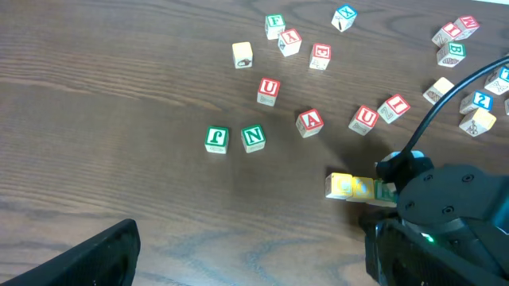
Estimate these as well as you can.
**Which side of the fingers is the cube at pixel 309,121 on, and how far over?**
Roughly 8.1 cm right for the cube at pixel 309,121.

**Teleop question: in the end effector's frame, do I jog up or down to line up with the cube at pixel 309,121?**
To aim directly at the cube at pixel 309,121, the end effector must shift, in its own frame, down.

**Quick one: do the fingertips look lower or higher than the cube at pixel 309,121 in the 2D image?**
The fingertips are lower in the 2D image.

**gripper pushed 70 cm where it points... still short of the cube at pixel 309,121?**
no

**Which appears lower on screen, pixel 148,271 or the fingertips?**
In the picture, pixel 148,271 appears lower than the fingertips.

